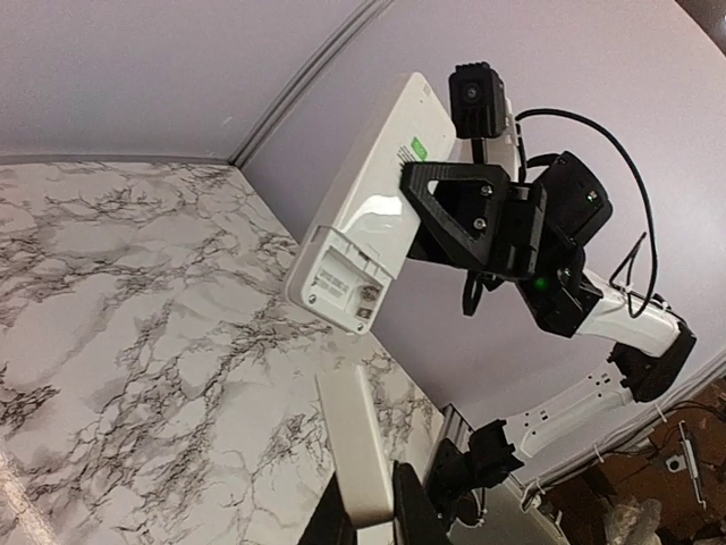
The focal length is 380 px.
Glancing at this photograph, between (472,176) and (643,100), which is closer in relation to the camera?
(472,176)

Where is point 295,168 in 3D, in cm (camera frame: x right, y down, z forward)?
(-16.3, -24.3, 80.2)

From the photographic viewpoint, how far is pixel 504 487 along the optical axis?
0.703 metres

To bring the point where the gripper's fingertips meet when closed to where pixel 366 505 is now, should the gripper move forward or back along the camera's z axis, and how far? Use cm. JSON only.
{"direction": "back", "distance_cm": 2.5}

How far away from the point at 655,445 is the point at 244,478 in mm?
820

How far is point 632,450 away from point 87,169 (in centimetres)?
113.0

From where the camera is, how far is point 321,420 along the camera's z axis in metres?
0.496

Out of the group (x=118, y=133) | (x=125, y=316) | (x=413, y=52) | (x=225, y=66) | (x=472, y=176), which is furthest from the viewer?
(x=413, y=52)

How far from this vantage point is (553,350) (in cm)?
68.6

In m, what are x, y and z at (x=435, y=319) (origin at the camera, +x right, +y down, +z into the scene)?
(0.130, 0.079, 0.759)

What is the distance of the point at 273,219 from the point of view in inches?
30.09

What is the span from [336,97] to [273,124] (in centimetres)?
15.6

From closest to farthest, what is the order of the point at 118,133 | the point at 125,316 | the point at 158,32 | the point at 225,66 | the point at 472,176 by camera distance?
1. the point at 472,176
2. the point at 125,316
3. the point at 158,32
4. the point at 118,133
5. the point at 225,66

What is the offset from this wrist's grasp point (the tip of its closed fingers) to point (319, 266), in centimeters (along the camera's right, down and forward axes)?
(-2.3, -5.9, 6.9)

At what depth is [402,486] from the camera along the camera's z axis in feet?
0.253

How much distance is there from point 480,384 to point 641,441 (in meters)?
0.393

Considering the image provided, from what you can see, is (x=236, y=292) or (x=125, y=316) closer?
(x=125, y=316)

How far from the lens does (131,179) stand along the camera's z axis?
1.660 feet

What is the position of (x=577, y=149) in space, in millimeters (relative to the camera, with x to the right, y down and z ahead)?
(380, -239, 603)

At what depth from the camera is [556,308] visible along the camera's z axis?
1.020 ft

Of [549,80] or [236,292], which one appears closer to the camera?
[236,292]

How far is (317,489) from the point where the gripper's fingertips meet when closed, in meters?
0.378

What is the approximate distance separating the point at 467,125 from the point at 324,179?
572mm

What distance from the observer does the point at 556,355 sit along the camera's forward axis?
2.252 ft

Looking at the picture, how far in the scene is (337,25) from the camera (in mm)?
675

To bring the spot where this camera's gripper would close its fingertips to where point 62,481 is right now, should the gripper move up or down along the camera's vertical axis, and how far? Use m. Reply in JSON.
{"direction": "down", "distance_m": 0.113}

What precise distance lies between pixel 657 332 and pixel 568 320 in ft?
0.547
